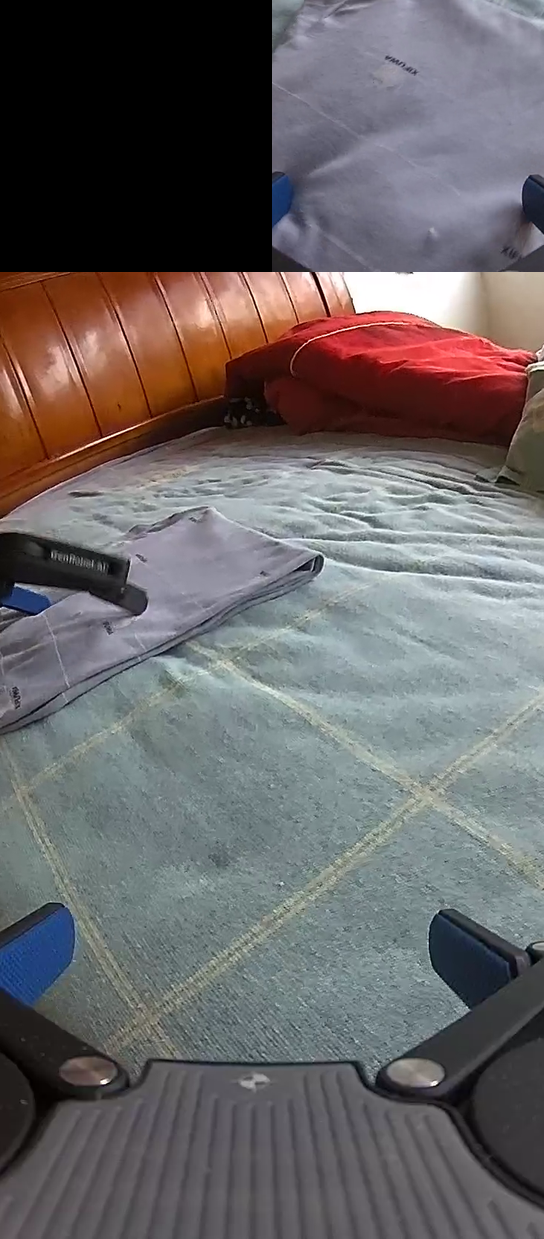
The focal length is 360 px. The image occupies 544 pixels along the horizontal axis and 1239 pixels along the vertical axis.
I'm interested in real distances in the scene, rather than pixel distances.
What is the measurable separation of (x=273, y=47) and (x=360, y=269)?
0.160 m

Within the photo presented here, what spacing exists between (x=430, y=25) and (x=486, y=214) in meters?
0.125

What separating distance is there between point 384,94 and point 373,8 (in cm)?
7.5

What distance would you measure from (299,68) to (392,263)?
11.4 centimetres

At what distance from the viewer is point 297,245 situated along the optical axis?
0.128m

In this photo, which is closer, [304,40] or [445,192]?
[445,192]

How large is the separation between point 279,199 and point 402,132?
6.5 centimetres

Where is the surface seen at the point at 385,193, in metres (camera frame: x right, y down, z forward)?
(-0.009, 0.024, 0.145)

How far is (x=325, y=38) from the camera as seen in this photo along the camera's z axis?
20.3 centimetres

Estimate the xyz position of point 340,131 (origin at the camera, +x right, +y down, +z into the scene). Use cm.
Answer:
(-3.1, -0.2, 16.2)

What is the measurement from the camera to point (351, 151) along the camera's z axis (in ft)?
0.510

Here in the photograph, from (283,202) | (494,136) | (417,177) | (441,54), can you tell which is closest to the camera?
(283,202)

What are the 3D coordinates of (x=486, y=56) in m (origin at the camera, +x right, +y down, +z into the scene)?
(0.046, -0.046, 0.204)

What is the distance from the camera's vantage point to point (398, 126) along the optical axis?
0.550 feet

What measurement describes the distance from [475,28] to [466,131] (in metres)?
0.081

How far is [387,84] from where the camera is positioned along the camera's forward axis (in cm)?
18.3

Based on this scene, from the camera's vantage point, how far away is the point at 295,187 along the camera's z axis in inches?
5.59

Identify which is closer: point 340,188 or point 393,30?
point 340,188

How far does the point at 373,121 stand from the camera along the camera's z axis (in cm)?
16.7

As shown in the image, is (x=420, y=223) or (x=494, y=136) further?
(x=494, y=136)

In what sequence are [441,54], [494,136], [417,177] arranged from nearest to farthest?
[417,177] → [494,136] → [441,54]

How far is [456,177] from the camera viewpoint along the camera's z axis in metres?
0.155

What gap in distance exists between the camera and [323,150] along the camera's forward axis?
154 mm
